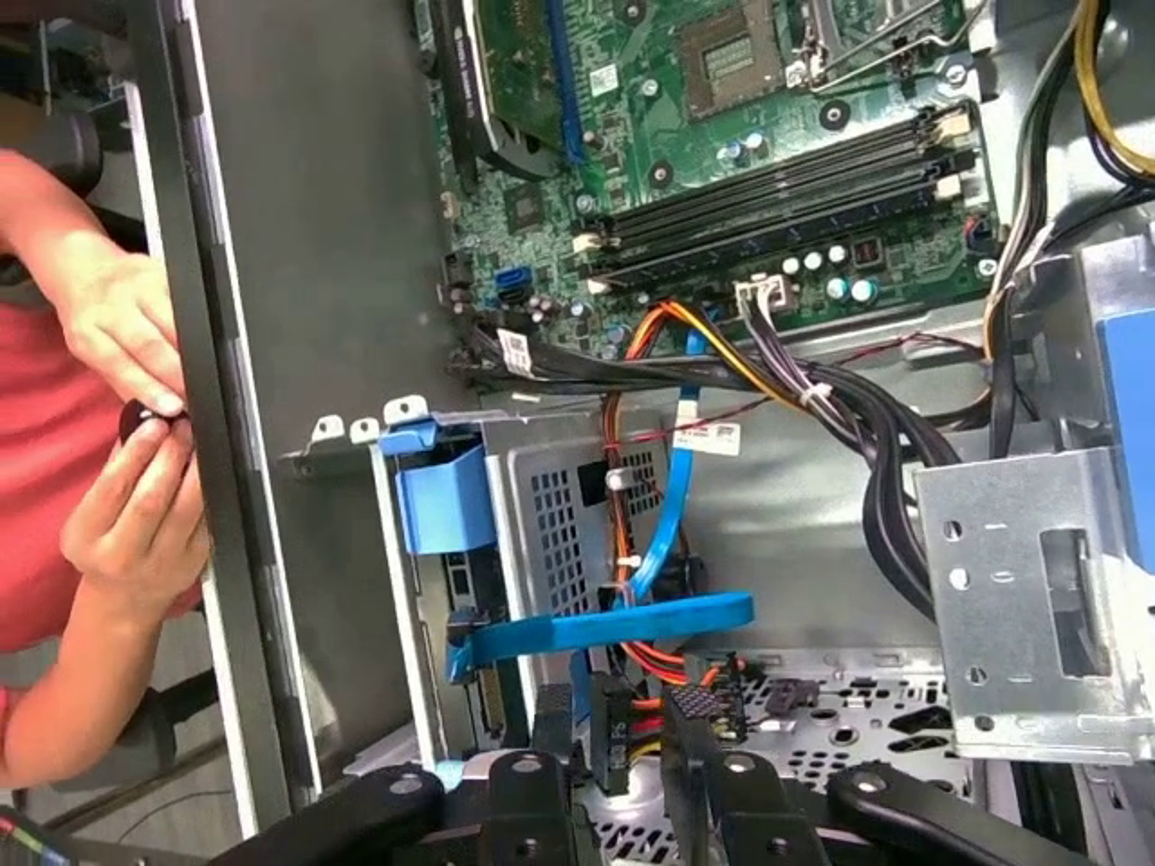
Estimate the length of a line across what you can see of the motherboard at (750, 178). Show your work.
True span ~ 25.5 cm
Edges: (443, 178), (988, 178)
Span in pixels = 988 - 443 = 545 px
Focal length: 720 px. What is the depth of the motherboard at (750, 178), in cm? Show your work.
Distance from the camera = focal length * true span / span in pixels = 720 * 25.5 / 545 = 33.7 cm
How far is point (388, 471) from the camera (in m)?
0.231
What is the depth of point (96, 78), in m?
1.717
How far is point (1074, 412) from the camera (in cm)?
16.9
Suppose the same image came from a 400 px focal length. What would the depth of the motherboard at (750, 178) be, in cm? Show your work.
Distance from the camera = focal length * true span / span in pixels = 400 * 25.5 / 545 = 18.7 cm
